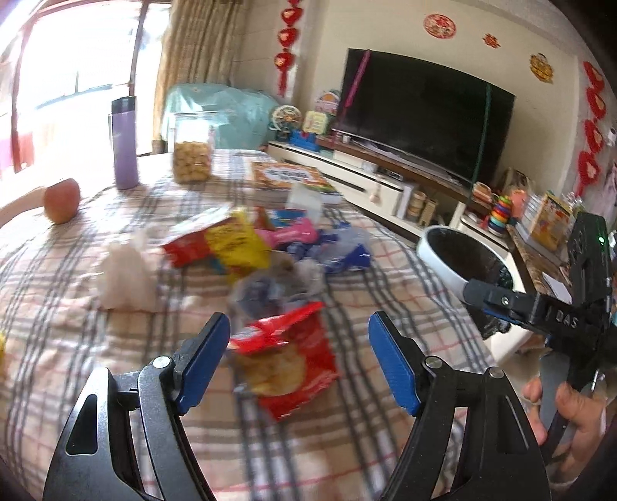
Query: Is the camera more than 8 cm away from the crumpled red snack bag at pixel column 287, row 358? Answer yes or no.
Result: Yes
Query: Checking: how far is point column 109, row 315 from my camera right now?
Result: 17.2 cm
Query: Which is at less depth: point column 335, row 153 or point column 131, row 256?
Result: Point column 131, row 256
Query: How far from point column 127, row 318 is the crumpled red snack bag at pixel column 287, row 358?
Result: 15.7 cm
Query: Check whether the distance from the camera to point column 357, row 163 is below 80 cm. Answer yes or no.
Result: No
Query: By how much does the camera's distance to point column 127, row 318 exceed its distance to point column 194, row 429?
Result: 6.0 cm
Query: What's the depth of point column 176, row 136 in this frame?
Result: 38.5 cm
